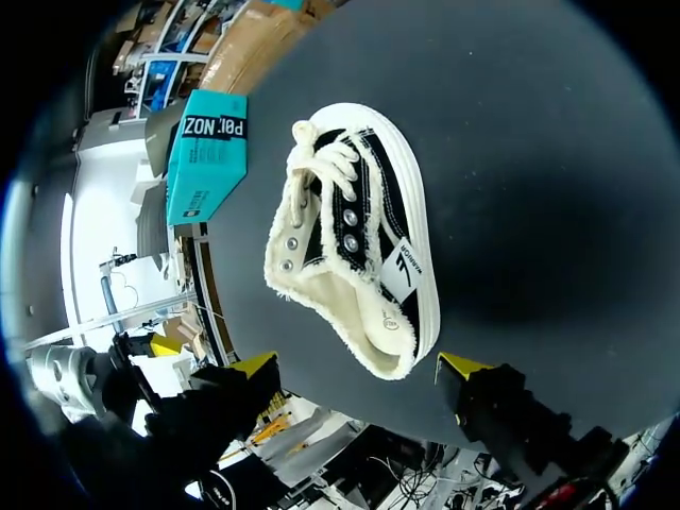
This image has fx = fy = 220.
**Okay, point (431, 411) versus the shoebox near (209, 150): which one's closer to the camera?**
point (431, 411)

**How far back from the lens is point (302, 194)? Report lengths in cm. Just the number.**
16.6

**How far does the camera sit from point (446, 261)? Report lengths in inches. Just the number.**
7.1

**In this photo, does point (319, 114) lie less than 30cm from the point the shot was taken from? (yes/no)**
Yes

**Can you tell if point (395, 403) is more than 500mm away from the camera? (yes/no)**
No

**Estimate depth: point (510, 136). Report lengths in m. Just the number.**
0.121

